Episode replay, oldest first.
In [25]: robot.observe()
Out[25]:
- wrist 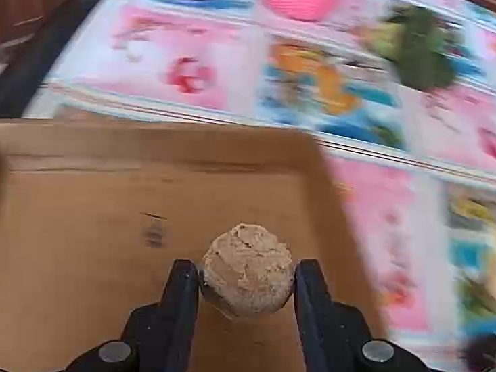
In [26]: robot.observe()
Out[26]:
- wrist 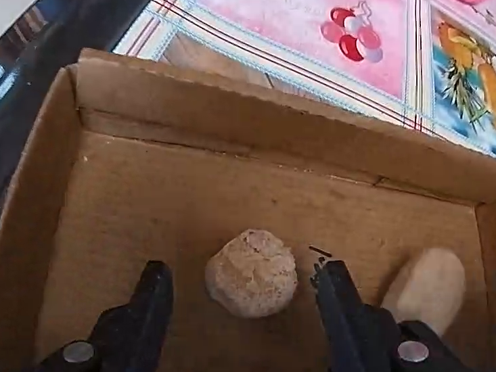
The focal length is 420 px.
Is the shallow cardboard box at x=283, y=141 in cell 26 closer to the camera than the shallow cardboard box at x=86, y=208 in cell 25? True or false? true
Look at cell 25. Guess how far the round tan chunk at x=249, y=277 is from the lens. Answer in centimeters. 11.4 centimetres
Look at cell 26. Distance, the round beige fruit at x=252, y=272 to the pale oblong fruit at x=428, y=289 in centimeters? 6.6 centimetres
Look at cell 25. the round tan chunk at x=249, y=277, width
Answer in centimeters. 2.8 centimetres
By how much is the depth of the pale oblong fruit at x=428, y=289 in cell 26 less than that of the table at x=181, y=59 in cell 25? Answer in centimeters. 21.0 centimetres
